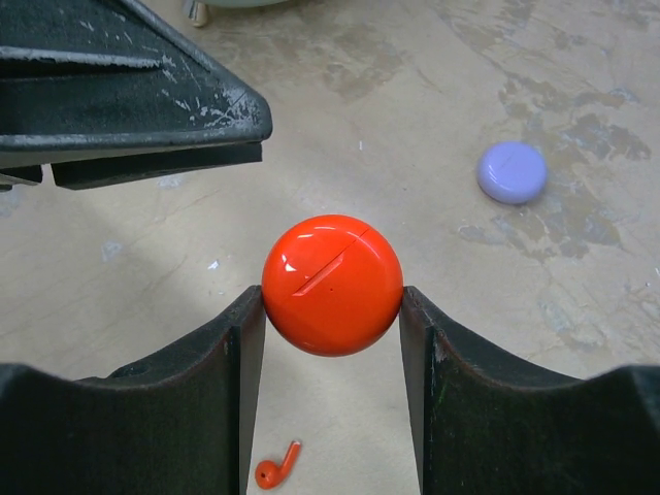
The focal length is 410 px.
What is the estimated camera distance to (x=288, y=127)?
1.131 ft

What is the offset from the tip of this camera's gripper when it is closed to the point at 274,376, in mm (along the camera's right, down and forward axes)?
(-40, 67, 119)

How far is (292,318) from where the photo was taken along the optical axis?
5.24 inches

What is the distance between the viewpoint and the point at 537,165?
294 mm

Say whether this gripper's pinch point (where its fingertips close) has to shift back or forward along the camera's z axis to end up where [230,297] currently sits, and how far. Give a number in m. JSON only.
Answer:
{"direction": "forward", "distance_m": 0.141}

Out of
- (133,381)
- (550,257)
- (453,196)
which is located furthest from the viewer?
(453,196)

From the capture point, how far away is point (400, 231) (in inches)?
11.90

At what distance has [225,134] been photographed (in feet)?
0.401

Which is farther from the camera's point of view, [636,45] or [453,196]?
[636,45]

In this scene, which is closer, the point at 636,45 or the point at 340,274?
the point at 340,274

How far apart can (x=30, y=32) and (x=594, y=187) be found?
0.343 meters

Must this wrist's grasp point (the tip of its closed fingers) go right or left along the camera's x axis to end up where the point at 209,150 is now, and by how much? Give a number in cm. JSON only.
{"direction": "left", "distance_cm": 4.4}

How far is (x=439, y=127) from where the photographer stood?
33.6 centimetres

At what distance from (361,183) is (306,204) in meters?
0.046

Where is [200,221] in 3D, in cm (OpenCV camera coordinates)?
(-10.6, -2.5, 31.6)

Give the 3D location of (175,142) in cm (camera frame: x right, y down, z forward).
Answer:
(-4.7, -3.2, 11.7)

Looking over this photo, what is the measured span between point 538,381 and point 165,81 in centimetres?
11.9

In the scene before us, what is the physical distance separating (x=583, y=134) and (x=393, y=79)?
0.537 ft

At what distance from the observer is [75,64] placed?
104mm

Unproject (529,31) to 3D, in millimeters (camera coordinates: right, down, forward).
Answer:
(179, -205, 371)

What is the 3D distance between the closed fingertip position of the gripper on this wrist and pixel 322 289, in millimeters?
19

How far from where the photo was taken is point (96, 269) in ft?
1.002

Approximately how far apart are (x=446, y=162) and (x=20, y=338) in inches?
13.57

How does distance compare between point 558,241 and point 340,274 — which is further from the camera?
point 558,241

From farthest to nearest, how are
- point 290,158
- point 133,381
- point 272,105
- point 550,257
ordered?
point 272,105
point 290,158
point 550,257
point 133,381

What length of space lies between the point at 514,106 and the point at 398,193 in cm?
13.1

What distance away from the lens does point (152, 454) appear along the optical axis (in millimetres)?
61
